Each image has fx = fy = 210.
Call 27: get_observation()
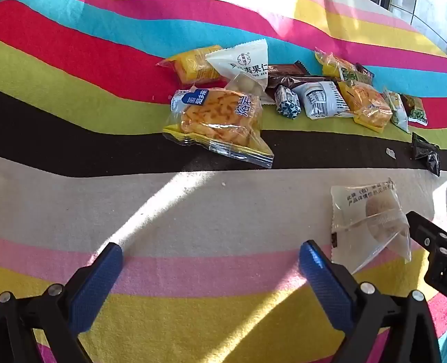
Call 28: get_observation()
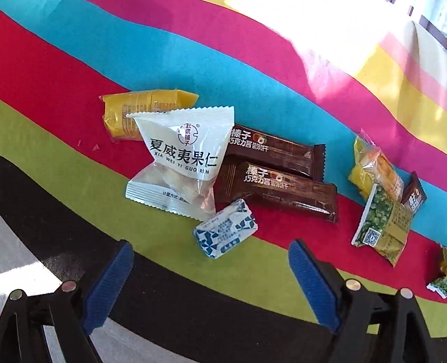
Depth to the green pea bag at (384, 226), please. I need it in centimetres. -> 12.6 cm.
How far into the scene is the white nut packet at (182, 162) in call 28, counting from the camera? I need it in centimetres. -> 12.1 cm.
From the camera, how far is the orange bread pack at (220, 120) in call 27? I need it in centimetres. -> 13.6 cm.
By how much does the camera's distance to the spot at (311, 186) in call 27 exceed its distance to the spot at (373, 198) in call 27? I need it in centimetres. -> 3.7 cm.
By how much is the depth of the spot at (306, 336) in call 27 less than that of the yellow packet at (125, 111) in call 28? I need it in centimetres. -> 3.9 cm.
